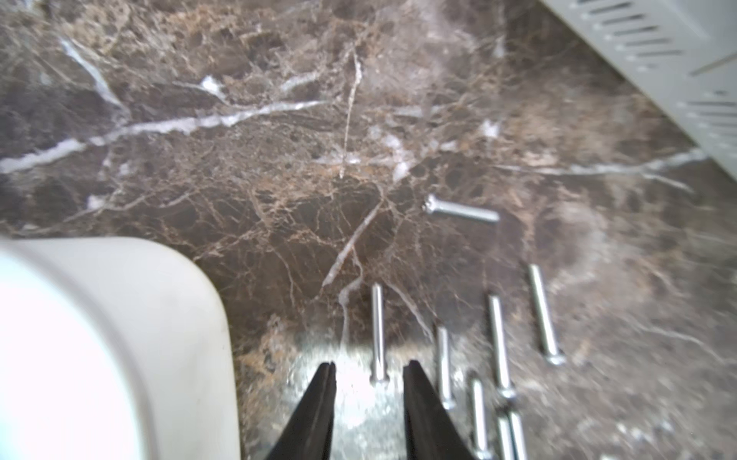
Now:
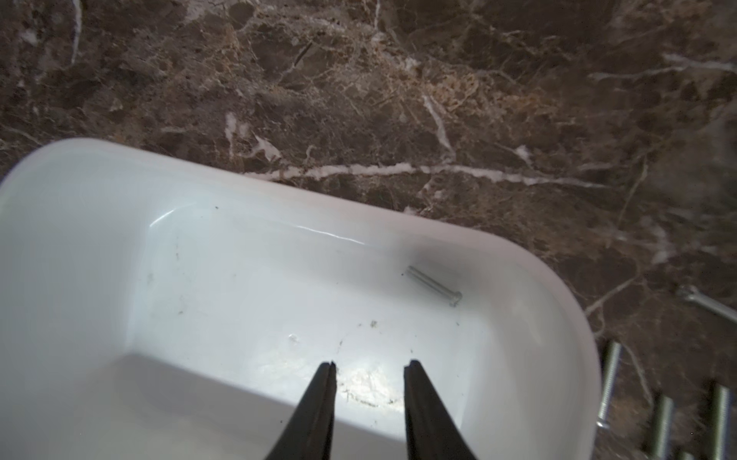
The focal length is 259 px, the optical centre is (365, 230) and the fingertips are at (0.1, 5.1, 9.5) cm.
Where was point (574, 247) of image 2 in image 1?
[304, 188]
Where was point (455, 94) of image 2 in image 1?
[104, 30]
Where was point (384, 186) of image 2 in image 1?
[52, 178]
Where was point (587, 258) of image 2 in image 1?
[323, 197]
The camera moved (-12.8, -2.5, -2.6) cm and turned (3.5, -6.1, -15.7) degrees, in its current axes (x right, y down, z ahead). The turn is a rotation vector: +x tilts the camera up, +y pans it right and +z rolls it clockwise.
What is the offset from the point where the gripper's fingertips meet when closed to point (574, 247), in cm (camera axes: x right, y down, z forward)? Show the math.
Same point in image 1: (304, 188)
Lens distortion: small
Without the rotation = (304, 188) rotated by (-3.5, 6.1, 15.7) degrees = (344, 194)
Disparity in x = 344 - 574 = -230 px
Pixels from centre = 344 - 365 = -21 px
Depth = (focal length × move right - pixels from centre × move ahead) / disparity = (259 × (-12.8) - (-21) × (-2.6)) / (-230) = (-3315.2 - 54.6) / (-230) = -3369.8 / (-230) = 14.7 cm
Right of the camera = (x - centre x) × depth / focal length = (574 - 365) × 14.7 / 259 = 11.9 cm
Down from the camera = (y - centre y) × depth / focal length = (247 - 230) × 14.7 / 259 = 1.0 cm
Offset = (right, down, depth) - fingertips = (11.9, 1.0, 14.7) - (0.1, 5.1, 9.5) = (11.8, -4.1, 5.2) cm
Is that point where the fingertips would close? no
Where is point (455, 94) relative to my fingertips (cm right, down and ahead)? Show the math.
Same point in image 1: (104, 30)
Lens distortion: small
Without the rotation = (104, 30) rotated by (-3.5, 6.1, 15.7) degrees = (216, 18)
Disparity in x = 216 - 455 = -239 px
Pixels from centre = 216 - 365 = -149 px
Depth = (focal length × move right - pixels from centre × move ahead) / disparity = (259 × (-12.8) - (-149) × (-2.6)) / (-239) = (-3315.2 - 387.4) / (-239) = -3702.6 / (-239) = 15.5 cm
Right of the camera ≈ 5.4 cm
Down from the camera ≈ -7.6 cm
Offset = (right, down, depth) - fingertips = (5.4, -7.6, 15.5) - (0.1, 5.1, 9.5) = (5.3, -12.7, 6.0) cm
Is that point where the fingertips would close? no
